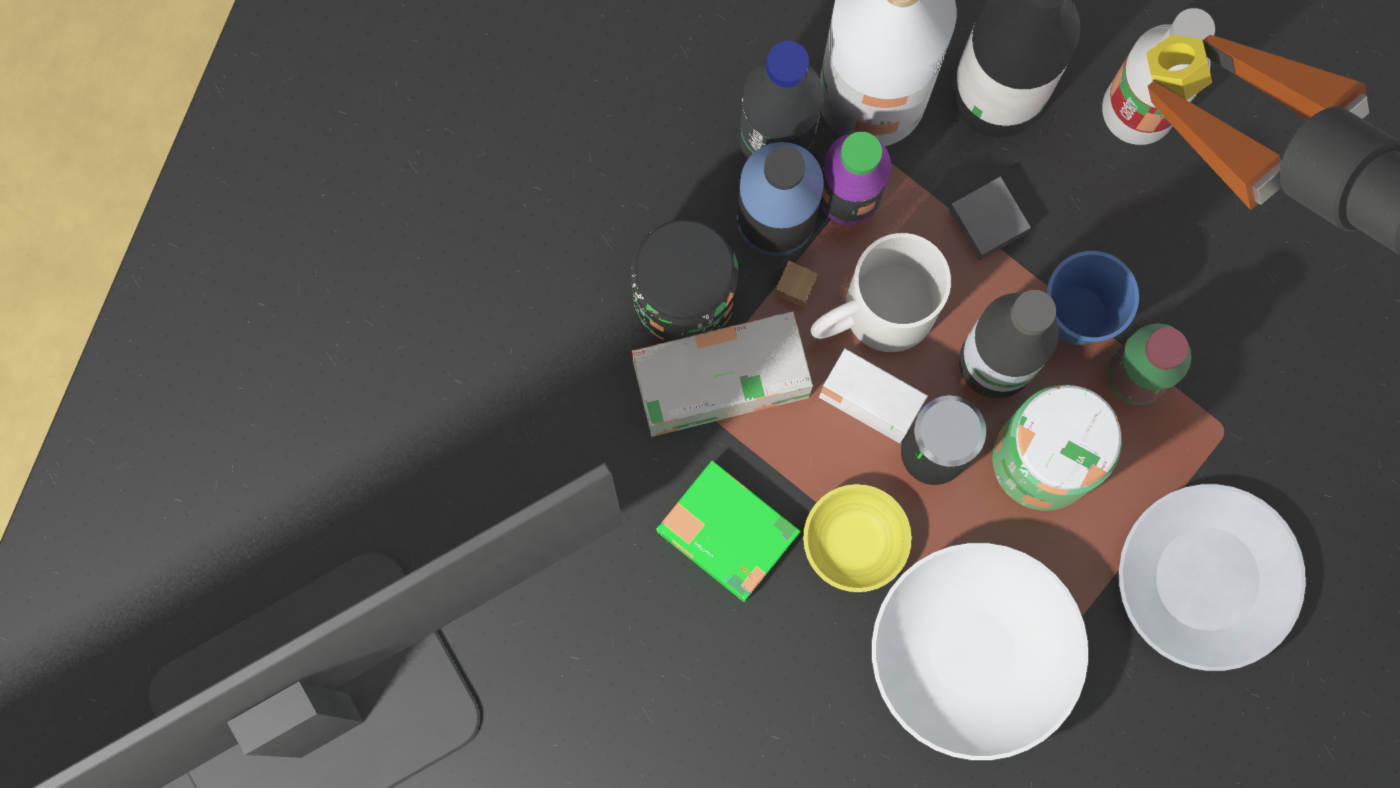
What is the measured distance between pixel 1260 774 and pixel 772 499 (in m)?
0.434

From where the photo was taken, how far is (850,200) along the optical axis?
204.2cm

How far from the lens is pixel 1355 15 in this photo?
2159 mm

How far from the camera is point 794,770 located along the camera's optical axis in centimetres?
207.0

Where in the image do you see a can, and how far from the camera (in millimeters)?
(943, 440), 1972 millimeters

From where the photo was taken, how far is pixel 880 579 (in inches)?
81.53

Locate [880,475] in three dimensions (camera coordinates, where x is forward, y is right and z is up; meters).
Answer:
(2.103, 0.142, -0.064)

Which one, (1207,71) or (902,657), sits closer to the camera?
(1207,71)

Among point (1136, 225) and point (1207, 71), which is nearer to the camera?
point (1207, 71)

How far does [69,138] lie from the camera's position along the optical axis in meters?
2.772

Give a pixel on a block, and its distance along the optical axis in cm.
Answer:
(989, 218), 210.7 cm

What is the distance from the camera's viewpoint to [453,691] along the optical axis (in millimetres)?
2067

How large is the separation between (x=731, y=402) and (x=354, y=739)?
1.282ft

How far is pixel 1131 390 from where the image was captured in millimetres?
2064

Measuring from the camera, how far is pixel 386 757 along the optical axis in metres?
2.060

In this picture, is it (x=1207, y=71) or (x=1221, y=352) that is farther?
(x=1221, y=352)

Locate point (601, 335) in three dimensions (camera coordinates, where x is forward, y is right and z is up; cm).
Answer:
(211.8, -7.8, 4.6)

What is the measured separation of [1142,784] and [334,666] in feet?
2.122

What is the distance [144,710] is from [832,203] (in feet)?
2.179
